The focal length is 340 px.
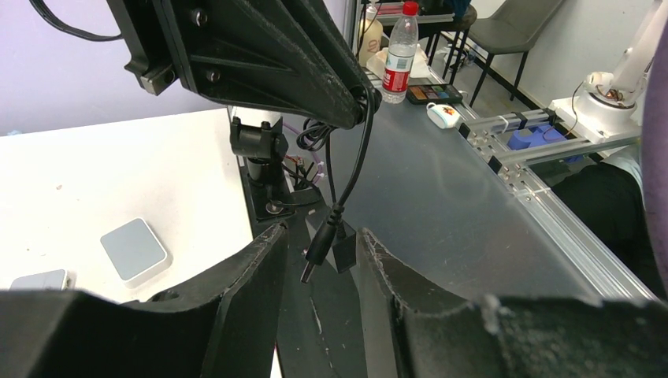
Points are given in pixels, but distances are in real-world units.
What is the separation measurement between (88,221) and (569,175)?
1.036 metres

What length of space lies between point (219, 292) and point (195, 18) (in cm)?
11.6

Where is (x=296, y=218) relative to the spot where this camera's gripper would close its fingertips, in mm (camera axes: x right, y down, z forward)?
(-57, 27, 449)

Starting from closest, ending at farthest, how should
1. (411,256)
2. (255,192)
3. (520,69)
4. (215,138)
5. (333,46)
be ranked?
(333,46)
(411,256)
(255,192)
(215,138)
(520,69)

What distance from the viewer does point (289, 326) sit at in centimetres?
47.3

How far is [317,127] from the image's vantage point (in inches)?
7.40

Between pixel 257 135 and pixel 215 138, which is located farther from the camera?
pixel 215 138

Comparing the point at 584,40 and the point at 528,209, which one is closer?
the point at 528,209

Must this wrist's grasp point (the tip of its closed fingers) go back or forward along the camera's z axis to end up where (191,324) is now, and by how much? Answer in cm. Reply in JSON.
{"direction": "back", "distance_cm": 9.8}

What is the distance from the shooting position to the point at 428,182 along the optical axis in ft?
2.250

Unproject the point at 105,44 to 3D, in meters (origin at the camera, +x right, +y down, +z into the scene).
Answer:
(-0.450, -0.296, 0.669)

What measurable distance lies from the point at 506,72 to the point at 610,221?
211.1 centimetres

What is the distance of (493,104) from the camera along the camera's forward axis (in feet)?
7.868

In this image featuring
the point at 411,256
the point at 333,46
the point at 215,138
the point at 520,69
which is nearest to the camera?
the point at 333,46

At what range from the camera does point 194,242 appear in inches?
21.80

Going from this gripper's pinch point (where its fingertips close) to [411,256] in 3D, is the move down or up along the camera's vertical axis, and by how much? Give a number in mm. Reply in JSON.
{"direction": "down", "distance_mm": 88}

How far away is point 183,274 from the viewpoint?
515mm

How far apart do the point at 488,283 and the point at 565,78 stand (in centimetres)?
216.3

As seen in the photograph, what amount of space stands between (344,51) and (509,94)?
2.765m

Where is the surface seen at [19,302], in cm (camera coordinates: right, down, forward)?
(-3.1, 1.1, 3.3)

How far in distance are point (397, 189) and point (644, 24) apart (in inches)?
25.23

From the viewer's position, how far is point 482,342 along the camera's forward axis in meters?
0.031

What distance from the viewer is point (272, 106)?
0.165 meters

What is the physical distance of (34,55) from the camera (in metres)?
0.646

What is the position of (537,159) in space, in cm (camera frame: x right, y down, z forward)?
(44.1, -7.3, 72.6)

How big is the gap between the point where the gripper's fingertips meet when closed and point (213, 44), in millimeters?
96

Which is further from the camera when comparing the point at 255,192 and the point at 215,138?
the point at 215,138
